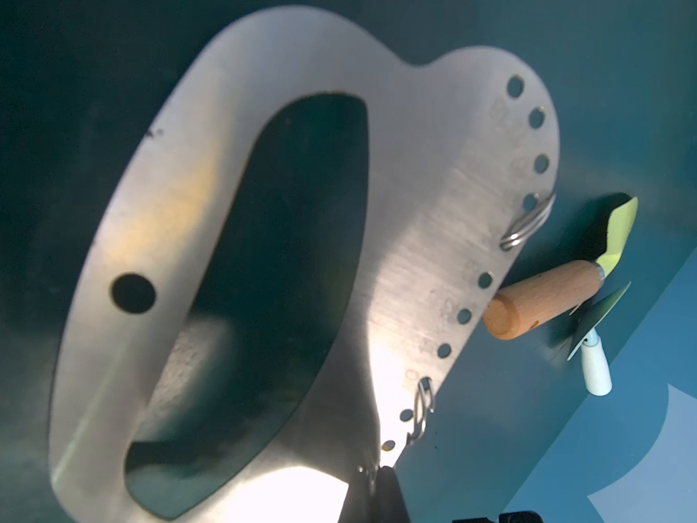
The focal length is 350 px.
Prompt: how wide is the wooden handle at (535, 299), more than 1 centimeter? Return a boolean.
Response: True

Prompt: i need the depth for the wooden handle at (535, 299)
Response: 0.167 meters.

